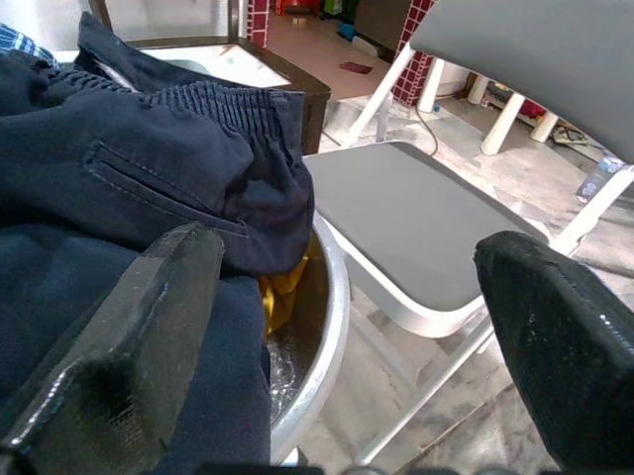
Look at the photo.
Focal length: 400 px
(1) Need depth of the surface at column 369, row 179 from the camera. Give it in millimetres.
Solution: 693 millimetres
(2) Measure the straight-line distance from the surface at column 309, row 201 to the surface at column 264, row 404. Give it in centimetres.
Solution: 12.0 centimetres
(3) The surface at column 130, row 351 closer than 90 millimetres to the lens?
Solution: yes
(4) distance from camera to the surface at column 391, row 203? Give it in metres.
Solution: 0.650 metres
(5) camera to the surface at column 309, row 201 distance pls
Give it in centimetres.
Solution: 24.2 centimetres
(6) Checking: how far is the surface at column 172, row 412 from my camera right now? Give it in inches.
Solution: 2.9 inches
